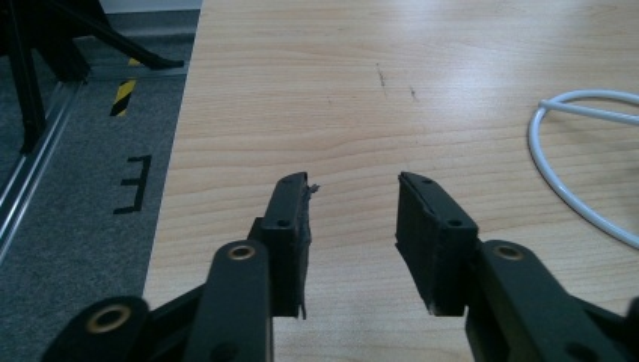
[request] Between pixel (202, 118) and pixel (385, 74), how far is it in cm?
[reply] About 14.2 cm.
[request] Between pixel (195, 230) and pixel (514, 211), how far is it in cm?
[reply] About 17.9 cm.
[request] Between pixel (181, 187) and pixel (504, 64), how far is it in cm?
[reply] About 26.4 cm.
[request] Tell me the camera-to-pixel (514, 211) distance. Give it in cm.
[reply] About 18.6 cm.
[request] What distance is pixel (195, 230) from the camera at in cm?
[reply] About 17.7 cm.
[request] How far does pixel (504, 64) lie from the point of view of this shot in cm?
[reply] About 26.7 cm.
